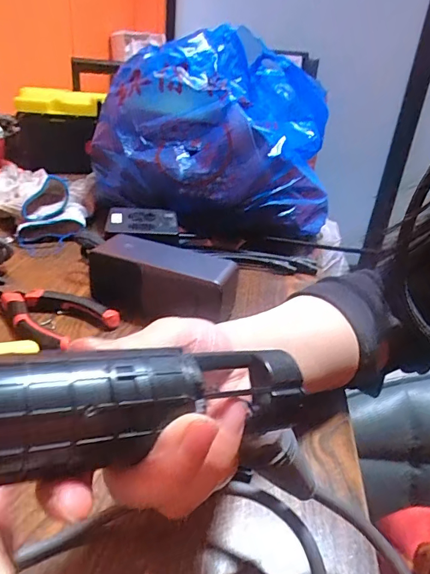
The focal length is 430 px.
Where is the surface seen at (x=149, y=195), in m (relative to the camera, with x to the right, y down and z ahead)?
(-0.078, -0.108, 0.514)

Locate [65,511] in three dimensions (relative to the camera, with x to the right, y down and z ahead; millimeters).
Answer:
(-38, 57, 110)

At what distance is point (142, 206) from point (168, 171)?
0.170 feet

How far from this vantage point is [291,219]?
53.0 cm

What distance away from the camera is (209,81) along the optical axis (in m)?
0.519

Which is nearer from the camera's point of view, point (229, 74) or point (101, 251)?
point (101, 251)

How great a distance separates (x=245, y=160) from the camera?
1.593ft

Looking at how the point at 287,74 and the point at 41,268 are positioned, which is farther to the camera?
the point at 287,74

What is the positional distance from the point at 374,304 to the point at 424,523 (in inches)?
9.74

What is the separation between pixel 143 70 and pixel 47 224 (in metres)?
0.218

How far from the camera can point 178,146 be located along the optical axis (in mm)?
513

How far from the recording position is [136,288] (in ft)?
1.261

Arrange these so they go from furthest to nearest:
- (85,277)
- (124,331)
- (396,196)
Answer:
1. (396,196)
2. (85,277)
3. (124,331)

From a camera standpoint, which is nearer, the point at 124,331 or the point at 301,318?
the point at 301,318

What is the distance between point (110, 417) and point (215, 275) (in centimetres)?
25.4

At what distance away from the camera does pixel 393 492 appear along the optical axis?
1.730 ft

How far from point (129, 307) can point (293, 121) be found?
0.339 meters

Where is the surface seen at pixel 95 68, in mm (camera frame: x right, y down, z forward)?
(-207, -379, 746)

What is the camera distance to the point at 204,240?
0.516 metres

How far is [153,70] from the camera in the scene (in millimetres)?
513

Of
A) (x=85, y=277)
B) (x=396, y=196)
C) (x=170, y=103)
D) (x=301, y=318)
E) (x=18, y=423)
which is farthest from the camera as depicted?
(x=396, y=196)

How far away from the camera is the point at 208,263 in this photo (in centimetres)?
39.0

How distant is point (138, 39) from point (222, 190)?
3.515 ft
